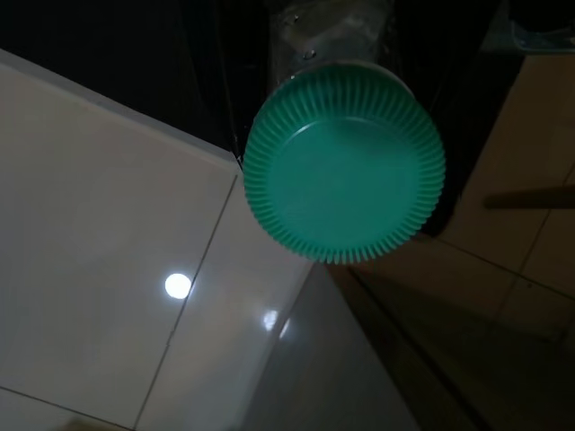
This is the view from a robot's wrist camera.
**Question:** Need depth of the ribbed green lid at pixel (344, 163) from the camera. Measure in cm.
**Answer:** 6.4 cm

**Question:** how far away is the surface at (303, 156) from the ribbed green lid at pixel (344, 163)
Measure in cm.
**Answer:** 0.8 cm

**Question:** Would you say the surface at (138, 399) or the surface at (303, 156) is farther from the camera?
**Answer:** The surface at (138, 399)

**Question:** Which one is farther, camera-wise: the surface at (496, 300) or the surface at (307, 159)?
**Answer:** The surface at (496, 300)

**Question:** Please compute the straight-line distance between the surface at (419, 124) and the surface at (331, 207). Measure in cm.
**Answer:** 2.1 cm

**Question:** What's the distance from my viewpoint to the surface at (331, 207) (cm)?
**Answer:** 6.8 cm

